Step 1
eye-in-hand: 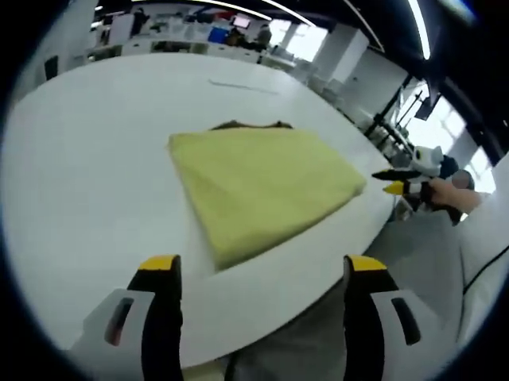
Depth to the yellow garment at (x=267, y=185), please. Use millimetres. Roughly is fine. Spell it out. Two hundred thirty-two millimetres
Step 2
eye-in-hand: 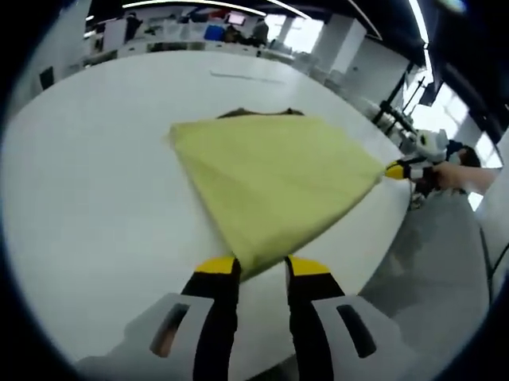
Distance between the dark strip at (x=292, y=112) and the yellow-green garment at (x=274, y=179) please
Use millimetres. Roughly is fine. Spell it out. Two hundred twenty millimetres
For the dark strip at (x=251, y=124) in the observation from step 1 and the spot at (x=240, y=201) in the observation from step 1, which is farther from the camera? The dark strip at (x=251, y=124) in the observation from step 1
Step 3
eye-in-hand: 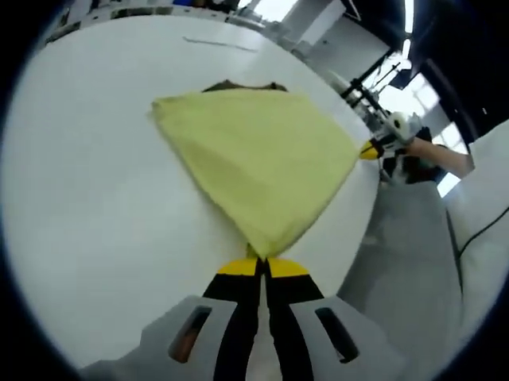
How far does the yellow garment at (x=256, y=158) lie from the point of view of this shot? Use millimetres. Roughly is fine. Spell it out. One hundred seventy millimetres
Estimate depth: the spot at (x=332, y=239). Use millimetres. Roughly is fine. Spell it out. One hundred eighty-one millimetres
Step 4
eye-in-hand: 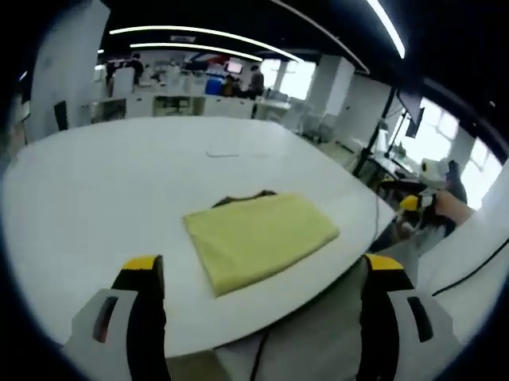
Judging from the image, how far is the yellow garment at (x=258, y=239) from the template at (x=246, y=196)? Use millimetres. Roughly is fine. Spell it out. One hundred fifty-four millimetres
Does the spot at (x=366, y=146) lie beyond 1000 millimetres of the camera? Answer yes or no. Yes
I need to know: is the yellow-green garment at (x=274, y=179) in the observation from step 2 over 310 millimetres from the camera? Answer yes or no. No
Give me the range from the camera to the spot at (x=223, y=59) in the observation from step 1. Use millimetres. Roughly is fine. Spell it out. Seven hundred seventy-three millimetres
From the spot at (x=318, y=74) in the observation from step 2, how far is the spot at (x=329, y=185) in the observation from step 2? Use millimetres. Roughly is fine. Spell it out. Three thousand six hundred thirty-two millimetres
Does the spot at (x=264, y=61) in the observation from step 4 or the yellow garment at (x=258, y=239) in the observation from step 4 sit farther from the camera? The spot at (x=264, y=61) in the observation from step 4
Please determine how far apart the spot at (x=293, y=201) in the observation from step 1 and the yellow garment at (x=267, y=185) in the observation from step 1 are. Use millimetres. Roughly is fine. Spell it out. Forty-two millimetres
